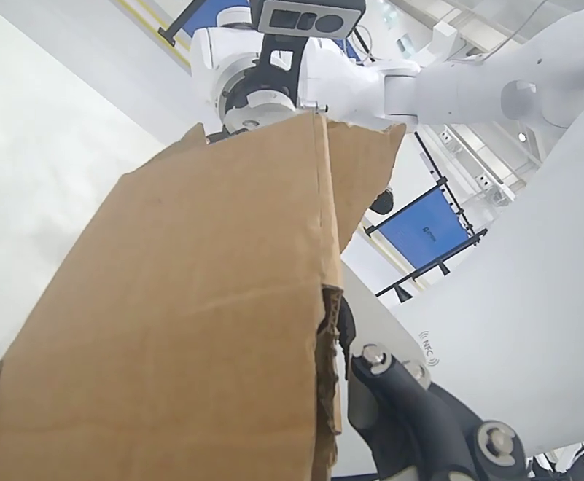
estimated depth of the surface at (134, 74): 216.0 centimetres
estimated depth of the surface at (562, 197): 27.0 centimetres
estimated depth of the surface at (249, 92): 29.4 centimetres
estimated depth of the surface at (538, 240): 28.4 centimetres
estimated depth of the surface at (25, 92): 44.8 centimetres
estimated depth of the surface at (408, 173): 380.0 centimetres
